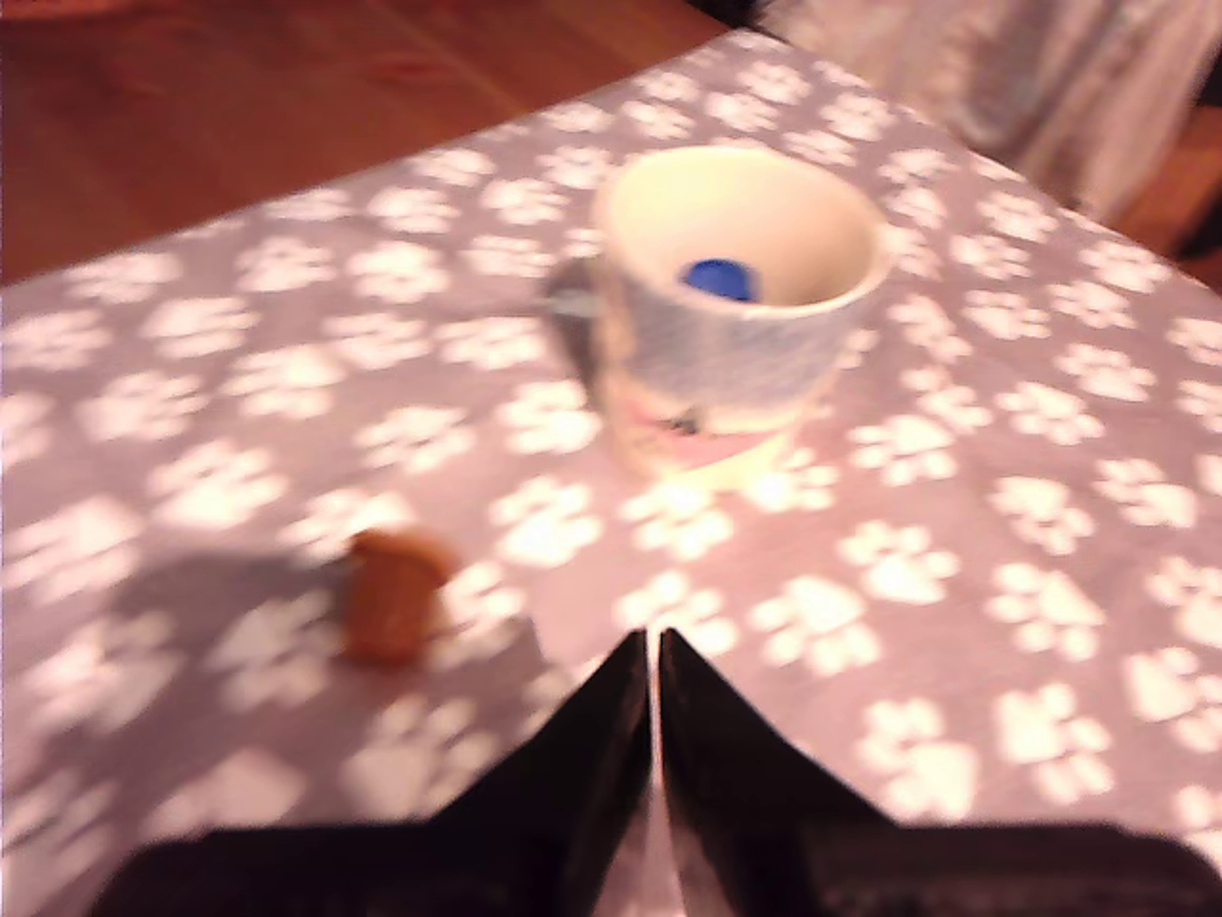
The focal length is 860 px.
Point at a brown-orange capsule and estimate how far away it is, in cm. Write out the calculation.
Location: (394, 591)
Endpoints: (380, 668), (409, 529)
Size in pixels = √((409 - 380)² + (668 - 529)²) = 142 px
True size ≈ 3.6 cm
Depth = focal length · true size / size in pixels = 860 · 3.6 / 142 = 21.8 cm
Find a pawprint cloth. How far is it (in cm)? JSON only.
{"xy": [993, 631], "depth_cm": 25.3}
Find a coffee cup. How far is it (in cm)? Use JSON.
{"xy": [734, 306], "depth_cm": 21.7}
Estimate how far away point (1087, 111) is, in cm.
49.9
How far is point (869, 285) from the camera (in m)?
0.230
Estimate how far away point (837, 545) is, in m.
0.268
